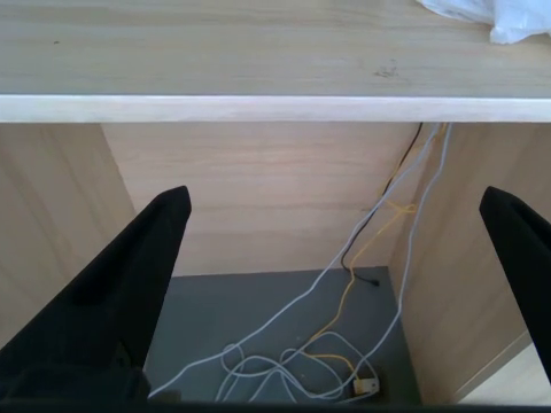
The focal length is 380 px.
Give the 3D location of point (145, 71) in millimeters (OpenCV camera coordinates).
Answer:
(-84, -87, 251)

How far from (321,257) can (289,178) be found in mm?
354

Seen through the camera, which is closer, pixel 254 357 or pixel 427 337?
pixel 427 337

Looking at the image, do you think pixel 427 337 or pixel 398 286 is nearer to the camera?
pixel 427 337

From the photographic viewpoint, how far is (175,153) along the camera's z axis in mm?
855

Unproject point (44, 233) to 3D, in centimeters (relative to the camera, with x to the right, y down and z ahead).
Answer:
(-34.7, 4.1, 59.5)

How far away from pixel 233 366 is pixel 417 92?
96.0 centimetres

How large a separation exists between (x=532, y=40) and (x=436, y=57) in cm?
9.5

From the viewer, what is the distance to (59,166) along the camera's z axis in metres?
0.645

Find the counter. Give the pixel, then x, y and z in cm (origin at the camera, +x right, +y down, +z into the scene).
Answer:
[173, 57], at (-6.8, -10.0, 26.1)

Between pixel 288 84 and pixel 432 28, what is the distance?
0.148 m

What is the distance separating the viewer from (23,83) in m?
0.244

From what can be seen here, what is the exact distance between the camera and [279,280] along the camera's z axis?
118.1 centimetres

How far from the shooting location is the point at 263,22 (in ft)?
0.952

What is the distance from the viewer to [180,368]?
1026mm

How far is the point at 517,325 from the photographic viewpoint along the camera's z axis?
0.579 metres

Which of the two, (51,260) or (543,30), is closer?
(543,30)

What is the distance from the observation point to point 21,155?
55.5 centimetres
